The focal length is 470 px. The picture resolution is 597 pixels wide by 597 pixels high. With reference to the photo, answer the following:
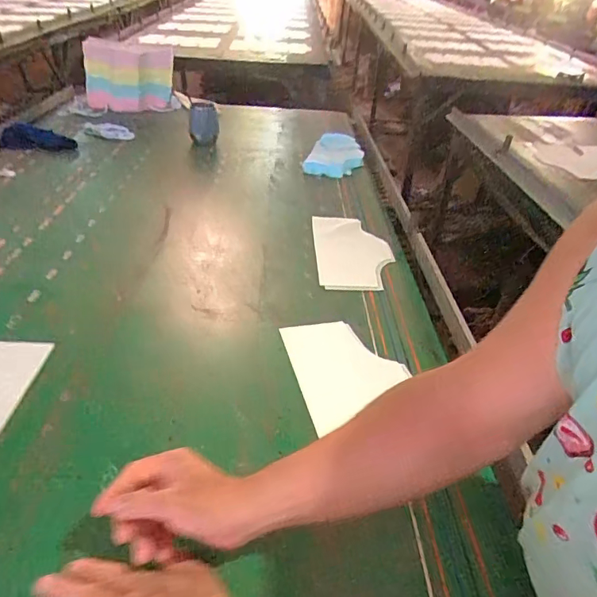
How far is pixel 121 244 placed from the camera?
1029mm

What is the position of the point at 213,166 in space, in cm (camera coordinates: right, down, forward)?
(-27.6, -42.7, 152.0)

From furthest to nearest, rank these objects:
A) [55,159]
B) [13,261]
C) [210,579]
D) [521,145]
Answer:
[521,145] > [55,159] > [13,261] > [210,579]

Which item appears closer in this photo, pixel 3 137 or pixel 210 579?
pixel 210 579

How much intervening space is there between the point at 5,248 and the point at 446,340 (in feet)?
3.657

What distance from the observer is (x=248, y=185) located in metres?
1.416

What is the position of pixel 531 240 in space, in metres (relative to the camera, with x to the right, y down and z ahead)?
(0.670, -0.165, 1.352)

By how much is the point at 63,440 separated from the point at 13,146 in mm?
1341

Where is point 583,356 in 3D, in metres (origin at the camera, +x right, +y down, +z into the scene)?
(0.178, 0.036, 0.295)

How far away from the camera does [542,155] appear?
187.4cm

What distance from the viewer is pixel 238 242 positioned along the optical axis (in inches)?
43.38

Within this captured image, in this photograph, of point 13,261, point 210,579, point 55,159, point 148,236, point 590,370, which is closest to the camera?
point 590,370

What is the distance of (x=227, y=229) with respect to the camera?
113.2 centimetres

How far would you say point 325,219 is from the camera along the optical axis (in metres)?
1.183

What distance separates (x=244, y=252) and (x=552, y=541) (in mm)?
834

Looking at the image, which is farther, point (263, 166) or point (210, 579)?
point (263, 166)

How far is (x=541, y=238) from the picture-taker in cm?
136.4

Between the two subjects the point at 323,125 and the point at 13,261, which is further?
the point at 323,125

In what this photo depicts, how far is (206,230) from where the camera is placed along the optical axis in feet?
3.635

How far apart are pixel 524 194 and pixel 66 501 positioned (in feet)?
4.597

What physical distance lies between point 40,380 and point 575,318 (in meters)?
0.680

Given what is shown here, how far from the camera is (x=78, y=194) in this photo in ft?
4.081

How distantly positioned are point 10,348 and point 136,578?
45.8 centimetres
